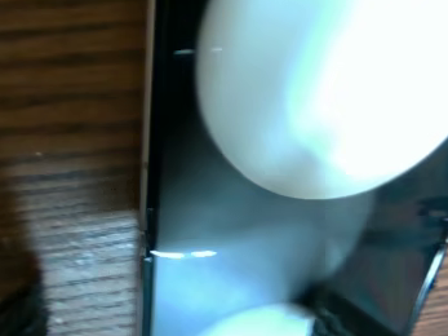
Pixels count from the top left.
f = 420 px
Query: Does the hand's line of travel pass the phone at a distance of 5 centimetres or less? Write 1 for yes and 0 for no.
Result: 1
